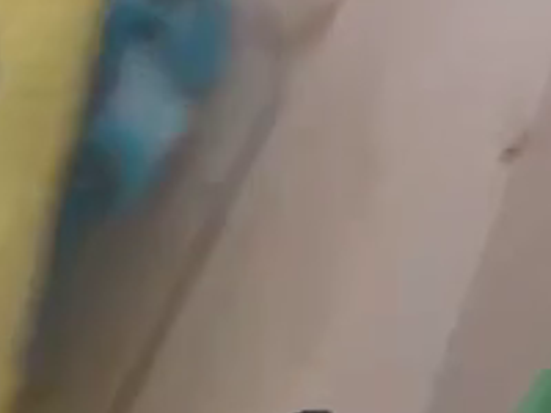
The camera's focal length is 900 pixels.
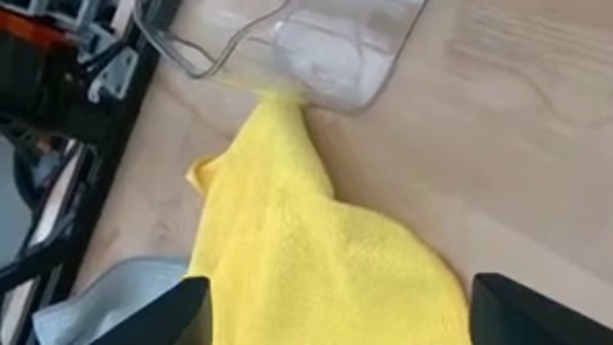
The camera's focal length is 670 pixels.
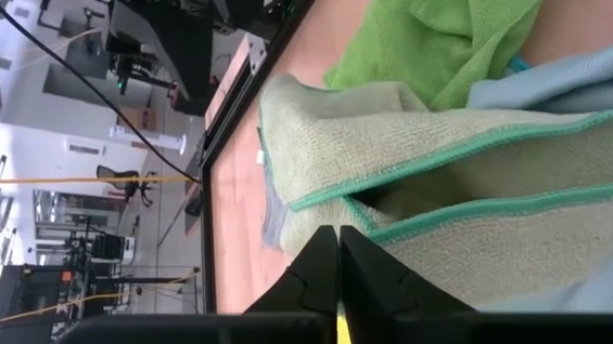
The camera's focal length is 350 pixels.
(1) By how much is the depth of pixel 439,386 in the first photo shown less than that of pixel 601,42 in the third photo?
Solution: 0.039 metres
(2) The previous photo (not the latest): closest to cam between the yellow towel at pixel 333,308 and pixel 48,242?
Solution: the yellow towel at pixel 333,308
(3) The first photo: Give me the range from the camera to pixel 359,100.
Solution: 0.178 metres
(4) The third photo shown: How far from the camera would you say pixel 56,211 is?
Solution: 4.441 metres
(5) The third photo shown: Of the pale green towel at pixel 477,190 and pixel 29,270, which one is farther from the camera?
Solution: pixel 29,270
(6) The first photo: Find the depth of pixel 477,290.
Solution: 0.156 metres
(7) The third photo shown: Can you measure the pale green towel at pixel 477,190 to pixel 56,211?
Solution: 5.426 metres
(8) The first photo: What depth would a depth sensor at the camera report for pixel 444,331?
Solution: 0.157 metres
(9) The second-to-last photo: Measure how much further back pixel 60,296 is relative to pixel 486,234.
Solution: 0.399 metres
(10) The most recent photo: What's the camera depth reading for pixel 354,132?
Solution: 0.133 metres
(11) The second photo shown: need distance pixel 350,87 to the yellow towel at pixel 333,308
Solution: 0.143 metres
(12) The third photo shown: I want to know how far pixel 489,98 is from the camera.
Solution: 0.180 metres
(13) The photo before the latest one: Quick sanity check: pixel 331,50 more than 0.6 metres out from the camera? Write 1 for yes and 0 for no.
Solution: 0
